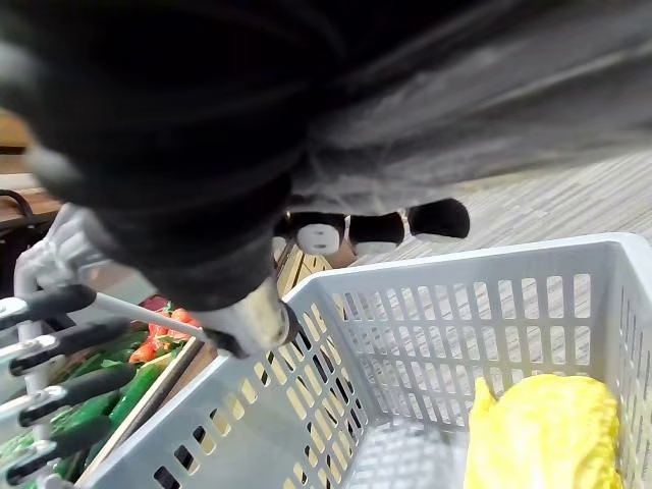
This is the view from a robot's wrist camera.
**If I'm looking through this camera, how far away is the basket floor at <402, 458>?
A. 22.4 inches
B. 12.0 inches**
B. 12.0 inches

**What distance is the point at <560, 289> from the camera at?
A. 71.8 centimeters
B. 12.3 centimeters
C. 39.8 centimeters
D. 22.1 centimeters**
D. 22.1 centimeters

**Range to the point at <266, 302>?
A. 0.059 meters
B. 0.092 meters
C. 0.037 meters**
B. 0.092 meters

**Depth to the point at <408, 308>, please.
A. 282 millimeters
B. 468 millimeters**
A. 282 millimeters

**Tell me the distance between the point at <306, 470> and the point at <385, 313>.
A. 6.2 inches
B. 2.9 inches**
A. 6.2 inches

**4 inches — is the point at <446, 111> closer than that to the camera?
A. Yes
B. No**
A. Yes

